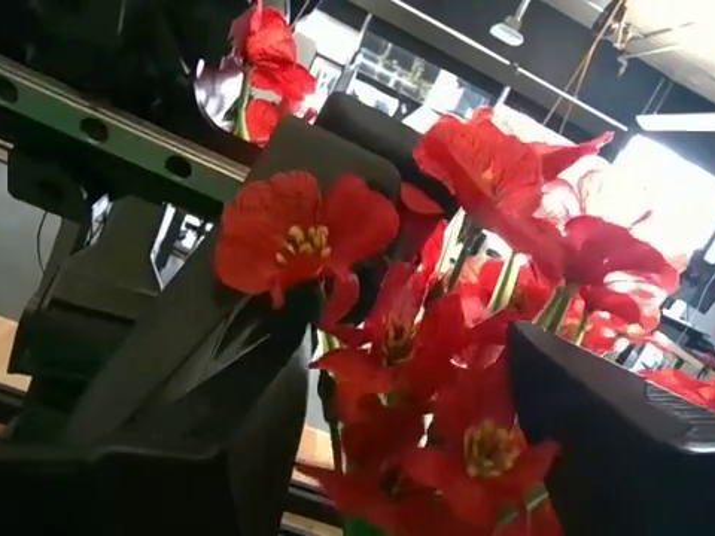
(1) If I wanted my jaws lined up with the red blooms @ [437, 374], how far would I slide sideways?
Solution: Right by 0.002 m
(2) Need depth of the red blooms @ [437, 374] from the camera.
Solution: Around 0.094 m
